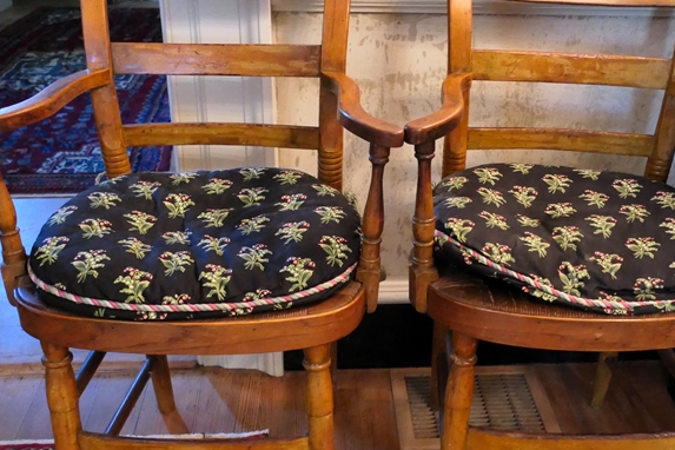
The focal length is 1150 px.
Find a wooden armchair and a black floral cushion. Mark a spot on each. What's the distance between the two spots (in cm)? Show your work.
Wooden armchair: pixel (197, 217), depth ≈ 159.0 cm
Black floral cushion: pixel (196, 244), depth ≈ 150.8 cm
Gap in the image plane ≈ 3.9 cm
Depth gap = 159.0 - 150.8 = 8.2 cm
Distance = √(gap in the image plane² + depth gap²) = √(3.9² + 8.2²) = 9.1 cm
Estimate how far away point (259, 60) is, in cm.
170.1
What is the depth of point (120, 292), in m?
1.426
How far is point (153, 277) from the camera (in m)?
1.438
